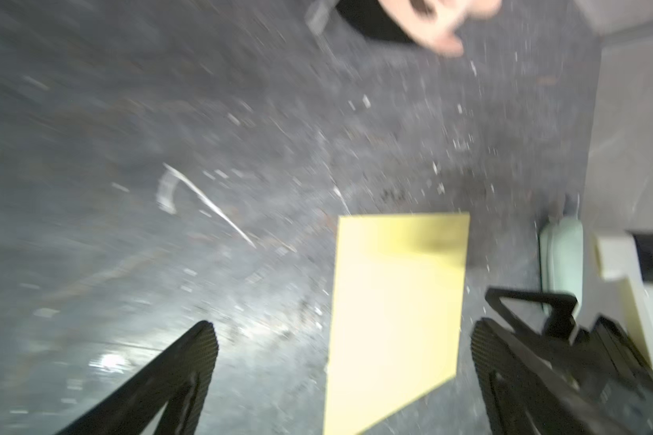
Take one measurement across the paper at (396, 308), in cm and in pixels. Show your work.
Physical size ≈ 19.8 cm
Endpoints: (388, 414), (404, 215)
Apparent size = sqrt((404 - 388)^2 + (414 - 215)^2) = 200 px
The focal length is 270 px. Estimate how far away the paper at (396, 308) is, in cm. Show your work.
Depth = focal length * physical size / apparent size = 270 * 19.8 / 200 = 26.7 cm
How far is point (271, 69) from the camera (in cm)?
18.3
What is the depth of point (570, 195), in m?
0.472
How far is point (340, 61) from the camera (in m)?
0.213
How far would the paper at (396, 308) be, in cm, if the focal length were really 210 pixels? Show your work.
Depth = focal length * physical size / apparent size = 210 * 19.8 / 200 = 20.8 cm
